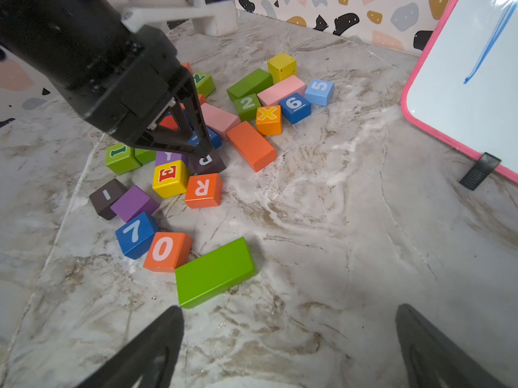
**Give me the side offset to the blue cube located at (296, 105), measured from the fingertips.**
0.4 centimeters right

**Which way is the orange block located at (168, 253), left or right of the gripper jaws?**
left

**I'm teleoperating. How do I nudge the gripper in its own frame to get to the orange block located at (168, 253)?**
10.4 centimeters left; 3.8 centimeters down; 8.0 centimeters forward

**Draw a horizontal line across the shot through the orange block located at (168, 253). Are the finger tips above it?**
no

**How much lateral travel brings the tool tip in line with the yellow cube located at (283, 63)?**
1.3 centimeters left

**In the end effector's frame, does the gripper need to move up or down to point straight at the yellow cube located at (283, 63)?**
up

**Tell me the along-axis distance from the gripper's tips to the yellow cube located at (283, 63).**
26.8 centimeters

